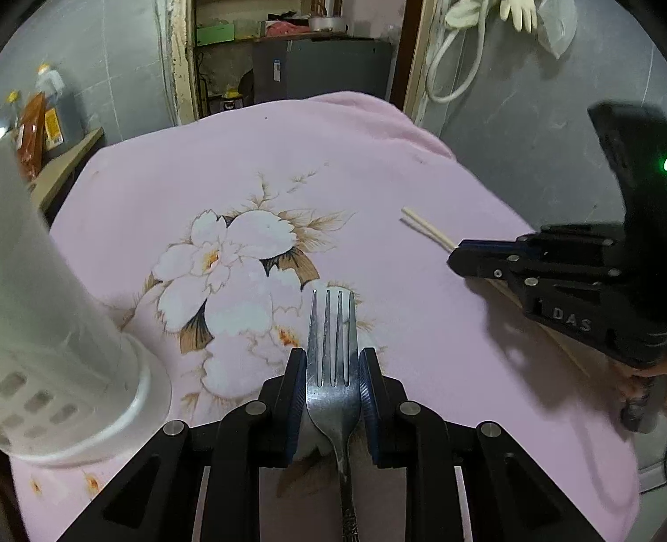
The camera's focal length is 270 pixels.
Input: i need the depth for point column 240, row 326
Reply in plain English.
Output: The distance from the camera to point column 240, row 326 comes out to 0.133 metres.
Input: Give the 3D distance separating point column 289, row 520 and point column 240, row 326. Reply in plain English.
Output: A straight line from point column 289, row 520 to point column 240, row 326 would be 0.098 metres long.
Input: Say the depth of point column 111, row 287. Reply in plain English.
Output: The depth at point column 111, row 287 is 0.140 metres.
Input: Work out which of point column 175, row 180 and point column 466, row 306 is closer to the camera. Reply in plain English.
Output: Comparing point column 175, row 180 with point column 466, row 306, the nearer to the camera is point column 466, row 306.
